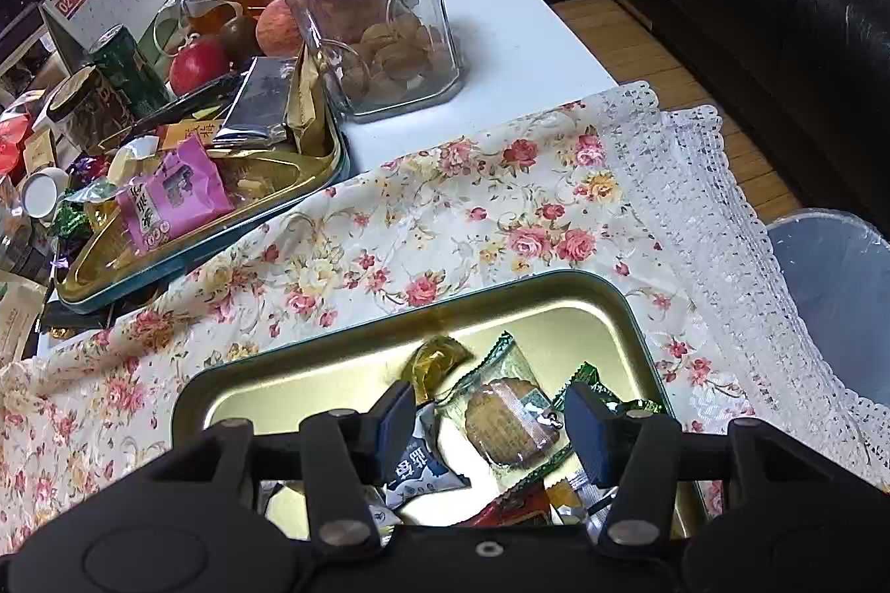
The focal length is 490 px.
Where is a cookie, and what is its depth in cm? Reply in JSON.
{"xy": [504, 430], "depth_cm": 25.9}
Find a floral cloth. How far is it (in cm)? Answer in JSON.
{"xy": [526, 197], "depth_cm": 36.2}
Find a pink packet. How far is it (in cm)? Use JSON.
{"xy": [181, 197], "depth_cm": 33.4}
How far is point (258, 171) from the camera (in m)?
0.357
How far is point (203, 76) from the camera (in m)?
0.443
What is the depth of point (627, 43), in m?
0.882
